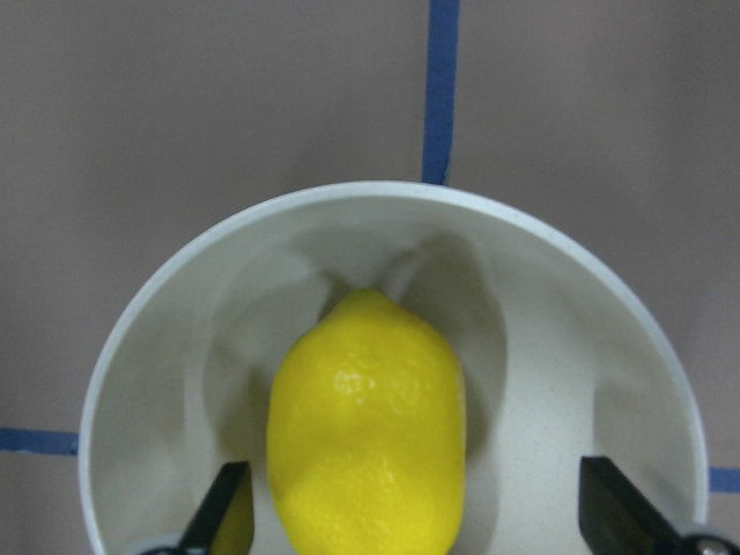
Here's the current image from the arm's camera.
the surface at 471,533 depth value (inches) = 8.0
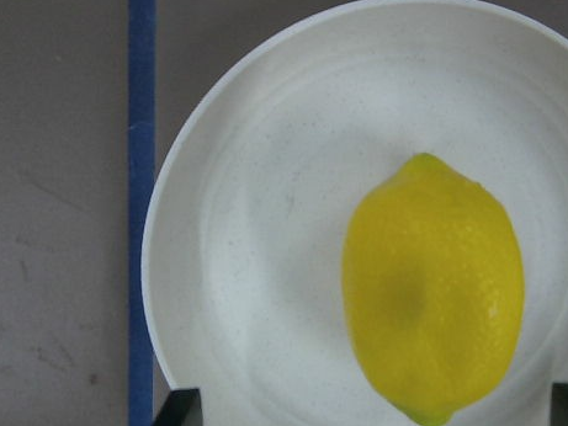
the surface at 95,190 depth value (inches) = 9.0
